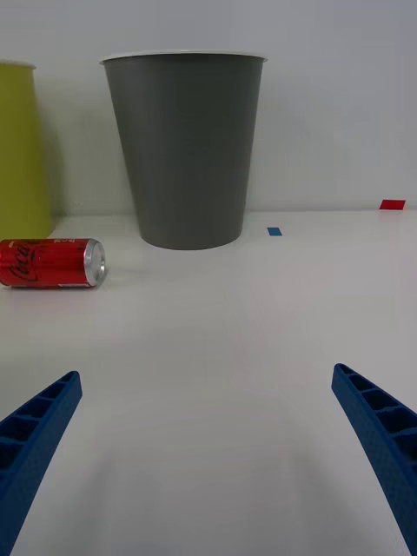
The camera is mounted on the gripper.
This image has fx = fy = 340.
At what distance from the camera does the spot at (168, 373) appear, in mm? around 261 mm
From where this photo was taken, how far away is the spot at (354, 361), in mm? around 270 mm
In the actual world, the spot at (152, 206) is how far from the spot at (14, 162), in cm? around 18.5 cm
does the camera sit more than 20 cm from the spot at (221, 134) yes
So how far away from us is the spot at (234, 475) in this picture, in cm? around 18.9 cm
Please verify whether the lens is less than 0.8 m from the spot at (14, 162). yes
